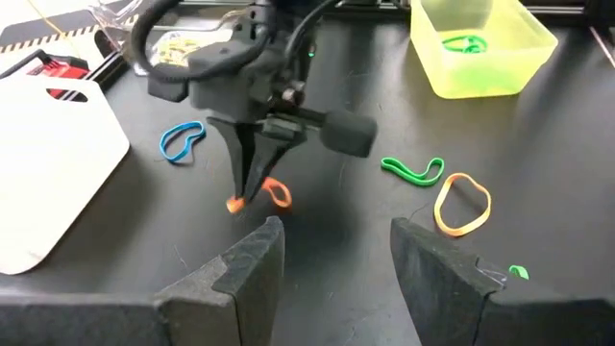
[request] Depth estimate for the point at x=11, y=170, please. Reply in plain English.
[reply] Looks like 35.3 centimeters.
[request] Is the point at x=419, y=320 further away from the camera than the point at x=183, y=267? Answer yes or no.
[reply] no
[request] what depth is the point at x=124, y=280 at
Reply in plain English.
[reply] Its depth is about 27.6 centimeters.
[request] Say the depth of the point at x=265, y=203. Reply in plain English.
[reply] Estimated at 31.6 centimeters.
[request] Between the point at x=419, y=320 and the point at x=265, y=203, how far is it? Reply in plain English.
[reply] 24.4 centimeters or so.
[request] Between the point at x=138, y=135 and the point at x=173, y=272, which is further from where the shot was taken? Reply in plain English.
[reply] That would be the point at x=138, y=135.
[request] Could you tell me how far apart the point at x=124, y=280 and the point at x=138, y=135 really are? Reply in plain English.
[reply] My estimate is 19.7 centimeters.
